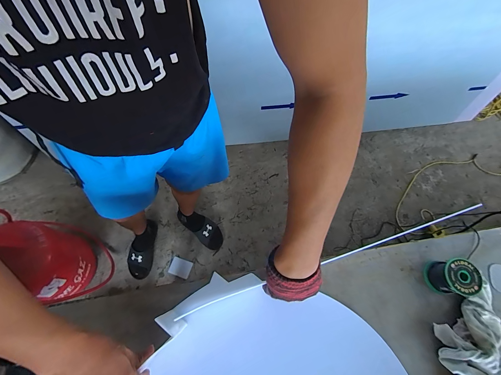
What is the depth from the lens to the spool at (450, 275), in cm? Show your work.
Edges: (424, 270), (483, 280)
Actual size parallel to the image plane: about 12.3 cm
Size in pixels = sqrt((483 - 424)^2 + (280 - 270)^2) = 60 px
Focal length: about 250 px
Depth = focal length * actual size / size in pixels = 250 * 12.3 / 60 = 51.2 cm
